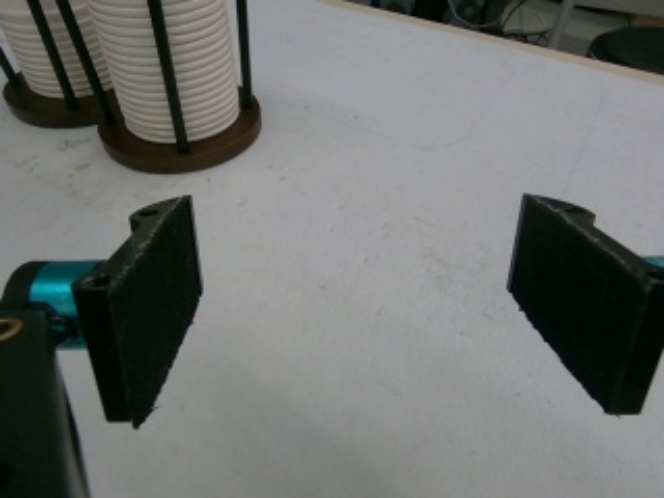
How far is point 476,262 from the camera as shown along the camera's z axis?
0.230m

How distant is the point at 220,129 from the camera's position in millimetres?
289

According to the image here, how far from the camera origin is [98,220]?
244mm

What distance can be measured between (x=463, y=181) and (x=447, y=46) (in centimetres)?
20.6

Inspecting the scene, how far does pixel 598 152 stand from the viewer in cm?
30.3

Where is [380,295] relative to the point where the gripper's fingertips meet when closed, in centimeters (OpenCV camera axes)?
(1.7, 1.6, 10.1)

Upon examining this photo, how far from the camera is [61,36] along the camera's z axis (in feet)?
0.931

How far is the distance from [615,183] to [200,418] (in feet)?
0.884

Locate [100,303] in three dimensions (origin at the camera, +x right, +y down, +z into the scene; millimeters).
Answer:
(-36, 8, 68)

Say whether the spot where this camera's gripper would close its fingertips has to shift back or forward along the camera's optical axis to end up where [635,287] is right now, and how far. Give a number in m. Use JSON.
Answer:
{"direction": "back", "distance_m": 0.038}

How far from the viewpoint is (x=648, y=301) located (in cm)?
7.3

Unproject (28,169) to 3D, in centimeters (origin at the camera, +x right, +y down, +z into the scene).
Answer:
(-19.1, -5.0, 27.5)

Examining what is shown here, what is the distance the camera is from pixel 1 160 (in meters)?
0.280

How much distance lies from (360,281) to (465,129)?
0.530 ft

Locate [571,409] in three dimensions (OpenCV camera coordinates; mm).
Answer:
(93, 62, 177)

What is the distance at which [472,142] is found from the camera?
12.10 inches

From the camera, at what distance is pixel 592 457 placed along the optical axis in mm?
164

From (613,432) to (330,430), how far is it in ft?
0.346

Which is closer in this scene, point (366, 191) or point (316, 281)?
point (316, 281)

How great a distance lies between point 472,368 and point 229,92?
0.711 ft

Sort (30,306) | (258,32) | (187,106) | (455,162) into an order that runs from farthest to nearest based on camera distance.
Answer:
(258,32), (455,162), (187,106), (30,306)

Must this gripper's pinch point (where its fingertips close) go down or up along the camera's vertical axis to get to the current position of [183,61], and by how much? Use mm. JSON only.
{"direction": "up", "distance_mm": 111}

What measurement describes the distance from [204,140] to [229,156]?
19 millimetres

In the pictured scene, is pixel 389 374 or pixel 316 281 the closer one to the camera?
pixel 389 374

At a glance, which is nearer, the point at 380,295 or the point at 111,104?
the point at 380,295

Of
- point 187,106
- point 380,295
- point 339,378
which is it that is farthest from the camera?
point 187,106

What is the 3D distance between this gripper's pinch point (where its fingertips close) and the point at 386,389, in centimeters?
8.5
